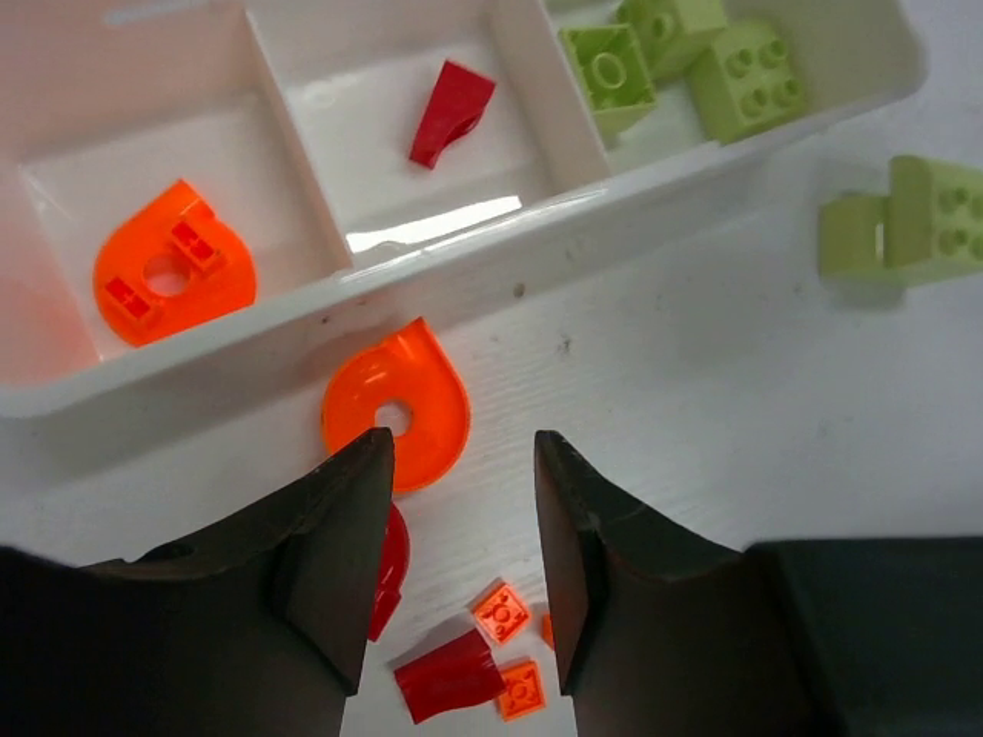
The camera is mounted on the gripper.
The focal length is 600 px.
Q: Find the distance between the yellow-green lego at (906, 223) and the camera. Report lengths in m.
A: 0.235m
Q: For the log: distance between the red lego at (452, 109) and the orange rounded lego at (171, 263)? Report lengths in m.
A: 0.102m
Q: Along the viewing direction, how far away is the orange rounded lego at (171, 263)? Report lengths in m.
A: 0.179m
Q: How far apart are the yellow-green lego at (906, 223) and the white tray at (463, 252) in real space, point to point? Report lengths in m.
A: 0.192m
